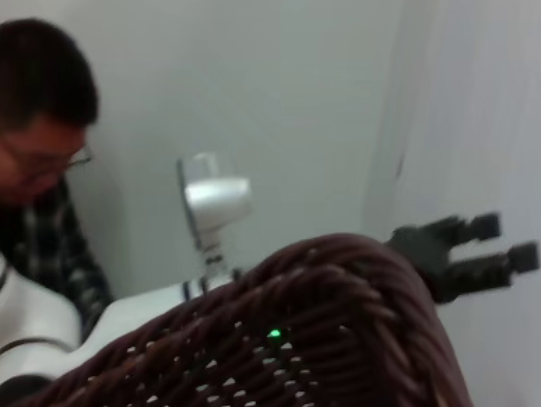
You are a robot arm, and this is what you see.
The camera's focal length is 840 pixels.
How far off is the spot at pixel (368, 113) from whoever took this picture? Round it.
1.4m

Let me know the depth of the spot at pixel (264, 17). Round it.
1.3m

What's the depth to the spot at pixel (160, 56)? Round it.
1.3m

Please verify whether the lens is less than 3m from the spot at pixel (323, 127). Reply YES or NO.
YES

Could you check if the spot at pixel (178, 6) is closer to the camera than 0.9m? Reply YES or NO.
NO

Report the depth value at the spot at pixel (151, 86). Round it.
1.4m

